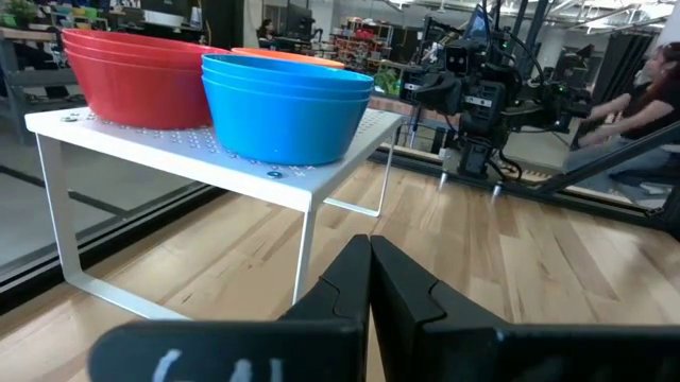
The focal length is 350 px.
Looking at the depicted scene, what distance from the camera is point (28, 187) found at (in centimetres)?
193.7

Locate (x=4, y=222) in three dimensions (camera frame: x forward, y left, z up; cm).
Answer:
(164.0, 162.6, -13.4)

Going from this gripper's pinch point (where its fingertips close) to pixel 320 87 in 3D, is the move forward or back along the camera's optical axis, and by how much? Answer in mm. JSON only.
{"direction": "forward", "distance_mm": 93}

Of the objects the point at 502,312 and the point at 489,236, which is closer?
the point at 502,312

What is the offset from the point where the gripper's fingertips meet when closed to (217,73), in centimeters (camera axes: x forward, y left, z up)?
(9.6, 8.5, 9.2)

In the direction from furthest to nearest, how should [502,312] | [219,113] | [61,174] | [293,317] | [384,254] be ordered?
[502,312], [61,174], [219,113], [384,254], [293,317]

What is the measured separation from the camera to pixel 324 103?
20.9 cm

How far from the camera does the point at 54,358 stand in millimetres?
261

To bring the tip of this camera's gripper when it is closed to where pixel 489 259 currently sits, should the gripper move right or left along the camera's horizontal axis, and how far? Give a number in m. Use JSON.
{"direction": "right", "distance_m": 0.187}

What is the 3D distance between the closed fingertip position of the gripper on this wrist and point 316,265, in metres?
0.305

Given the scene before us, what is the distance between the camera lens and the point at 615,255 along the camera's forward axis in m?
0.518

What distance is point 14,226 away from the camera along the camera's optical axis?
1620 mm

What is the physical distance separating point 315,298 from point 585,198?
2.689ft

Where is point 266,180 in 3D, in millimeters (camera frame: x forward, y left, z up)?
(211, 47, 8)

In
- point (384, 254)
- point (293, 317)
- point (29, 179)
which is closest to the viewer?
point (293, 317)

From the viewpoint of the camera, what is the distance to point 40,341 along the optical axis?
0.272 m

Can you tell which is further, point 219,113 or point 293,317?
point 219,113

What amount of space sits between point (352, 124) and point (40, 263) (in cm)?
32.7

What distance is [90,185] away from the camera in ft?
6.607

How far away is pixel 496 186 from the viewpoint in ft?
2.280

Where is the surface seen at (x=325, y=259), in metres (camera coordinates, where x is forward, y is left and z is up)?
(0.417, 0.021, -0.079)

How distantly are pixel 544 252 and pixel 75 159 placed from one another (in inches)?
109.43

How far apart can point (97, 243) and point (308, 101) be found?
310mm

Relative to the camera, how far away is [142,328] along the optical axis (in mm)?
34

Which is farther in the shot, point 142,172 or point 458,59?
point 142,172

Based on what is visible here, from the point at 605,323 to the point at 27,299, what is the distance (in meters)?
0.575

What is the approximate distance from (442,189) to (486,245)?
195 millimetres
